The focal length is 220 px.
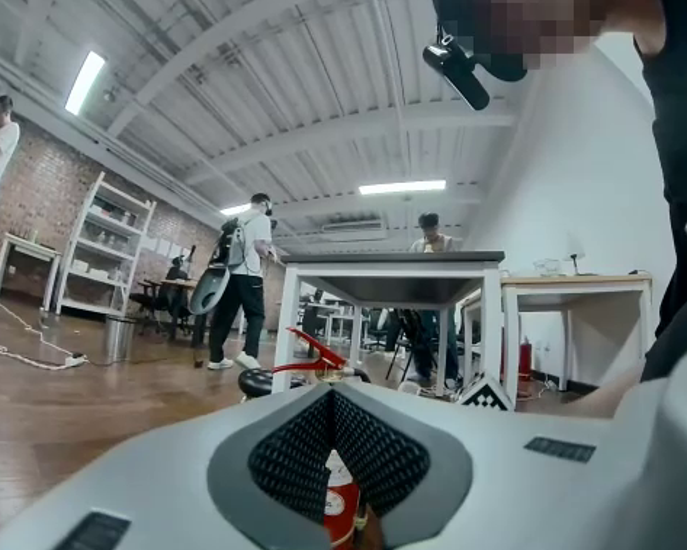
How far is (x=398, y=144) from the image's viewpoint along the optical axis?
8.968ft

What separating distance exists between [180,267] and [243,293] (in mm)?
2021

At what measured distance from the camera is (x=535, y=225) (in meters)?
2.007

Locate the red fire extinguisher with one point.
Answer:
(340,512)

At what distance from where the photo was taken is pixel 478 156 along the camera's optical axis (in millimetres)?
2681

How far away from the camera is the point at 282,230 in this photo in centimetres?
525.6

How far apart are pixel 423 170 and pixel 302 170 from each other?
1979 mm

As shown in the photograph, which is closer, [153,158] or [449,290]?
[449,290]

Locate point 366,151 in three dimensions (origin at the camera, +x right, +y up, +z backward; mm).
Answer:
(346, 1799, -2937)

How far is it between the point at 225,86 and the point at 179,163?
2009mm

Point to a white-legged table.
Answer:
(387, 286)

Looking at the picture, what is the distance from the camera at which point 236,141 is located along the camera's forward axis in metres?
2.743

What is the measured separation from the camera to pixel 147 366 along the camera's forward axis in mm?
1158

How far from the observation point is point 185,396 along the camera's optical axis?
3.001 feet

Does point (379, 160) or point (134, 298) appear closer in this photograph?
point (134, 298)

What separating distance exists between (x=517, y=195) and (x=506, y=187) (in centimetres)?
36.8

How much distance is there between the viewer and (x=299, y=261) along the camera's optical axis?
2.747 feet

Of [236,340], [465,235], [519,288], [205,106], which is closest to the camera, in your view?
[519,288]

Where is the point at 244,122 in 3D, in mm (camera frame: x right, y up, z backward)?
(-1303, 2042, -2416)
